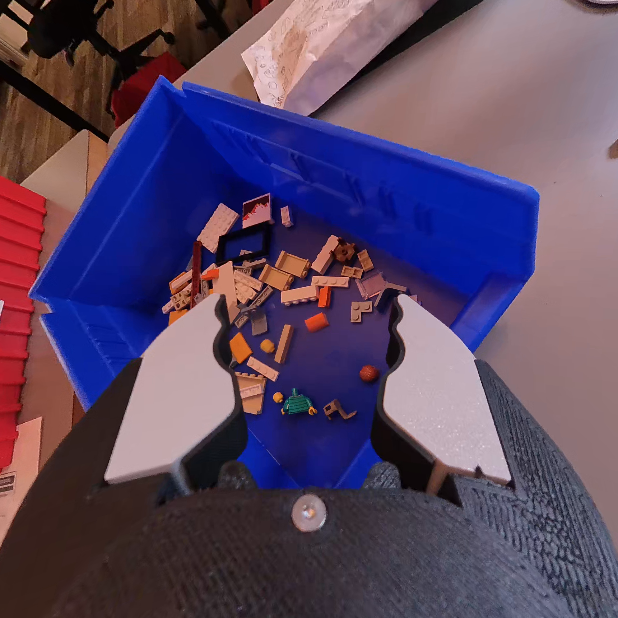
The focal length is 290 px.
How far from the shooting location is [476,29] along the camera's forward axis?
0.788 ft

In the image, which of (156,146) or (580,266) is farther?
(156,146)

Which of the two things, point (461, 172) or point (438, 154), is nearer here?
point (461, 172)

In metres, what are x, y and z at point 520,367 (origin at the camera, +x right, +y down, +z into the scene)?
(0.129, 0.036, 0.174)

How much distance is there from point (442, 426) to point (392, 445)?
0.042 feet

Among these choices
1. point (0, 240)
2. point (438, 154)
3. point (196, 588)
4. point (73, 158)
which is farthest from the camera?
point (73, 158)

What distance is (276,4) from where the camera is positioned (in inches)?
14.22

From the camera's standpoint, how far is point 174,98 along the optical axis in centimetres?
24.1

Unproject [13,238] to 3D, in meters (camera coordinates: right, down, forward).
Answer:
(-0.397, -0.093, 0.395)

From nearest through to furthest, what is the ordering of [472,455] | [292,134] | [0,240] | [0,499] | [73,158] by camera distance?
[472,455]
[292,134]
[0,499]
[0,240]
[73,158]

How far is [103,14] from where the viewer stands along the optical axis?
2687mm

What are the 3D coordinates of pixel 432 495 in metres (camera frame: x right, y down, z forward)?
(0.027, 0.041, 0.063)

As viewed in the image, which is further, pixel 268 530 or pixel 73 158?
pixel 73 158

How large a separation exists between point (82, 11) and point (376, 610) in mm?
2533

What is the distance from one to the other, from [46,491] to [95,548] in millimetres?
17

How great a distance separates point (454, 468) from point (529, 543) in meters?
0.015

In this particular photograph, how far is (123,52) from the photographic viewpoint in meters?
1.897

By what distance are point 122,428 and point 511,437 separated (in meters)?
0.090

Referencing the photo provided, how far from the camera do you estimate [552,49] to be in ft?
0.689

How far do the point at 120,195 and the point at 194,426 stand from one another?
10.32 inches

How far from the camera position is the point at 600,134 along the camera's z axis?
0.185m

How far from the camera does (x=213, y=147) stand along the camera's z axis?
0.283 metres

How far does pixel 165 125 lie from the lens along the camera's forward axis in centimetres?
24.9
